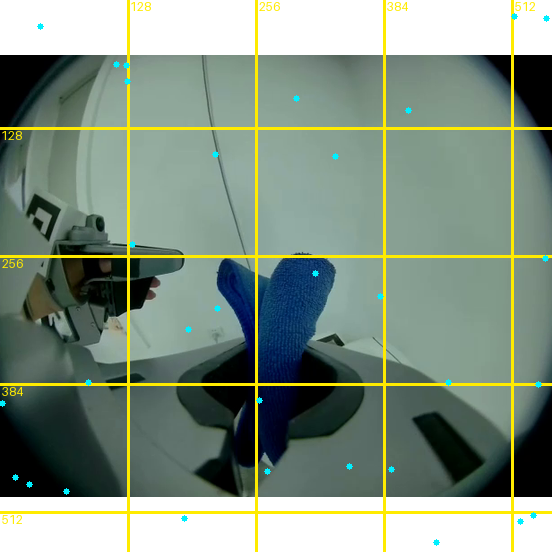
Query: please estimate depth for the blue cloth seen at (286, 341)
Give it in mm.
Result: Somewhere near 69 mm.
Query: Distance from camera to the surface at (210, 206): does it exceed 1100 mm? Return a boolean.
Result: False
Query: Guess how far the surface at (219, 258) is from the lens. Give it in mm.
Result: Looks like 591 mm.
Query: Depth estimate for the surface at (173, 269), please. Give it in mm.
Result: 131 mm or so.
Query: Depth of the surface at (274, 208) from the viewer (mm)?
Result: That's 568 mm.
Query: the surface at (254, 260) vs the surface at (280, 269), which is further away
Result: the surface at (254, 260)
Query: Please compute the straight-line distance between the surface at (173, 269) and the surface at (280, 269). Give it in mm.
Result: They're about 126 mm apart.
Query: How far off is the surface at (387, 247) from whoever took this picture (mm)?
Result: Roughly 597 mm.
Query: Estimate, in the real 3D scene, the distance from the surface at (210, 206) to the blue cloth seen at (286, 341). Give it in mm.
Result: Around 595 mm.
